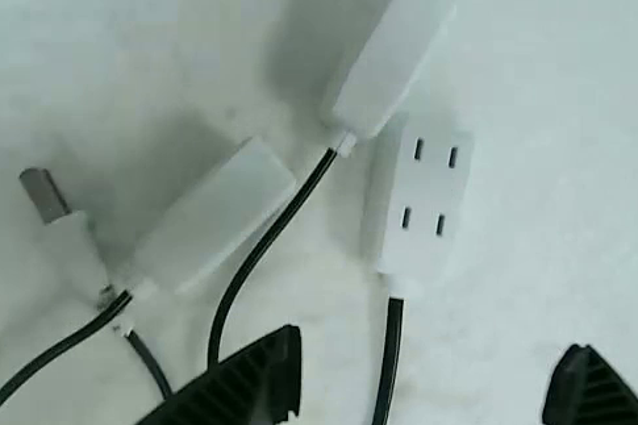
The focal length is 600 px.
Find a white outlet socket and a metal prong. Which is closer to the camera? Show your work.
White outlet socket: pixel (420, 195), depth ≈ 21.5 cm
Metal prong: pixel (42, 198), depth ≈ 19.4 cm
Comparison: 19.4 < 21.5
Closer: metal prong
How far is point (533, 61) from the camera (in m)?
0.243
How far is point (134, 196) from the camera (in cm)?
20.9
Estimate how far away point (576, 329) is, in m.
0.244
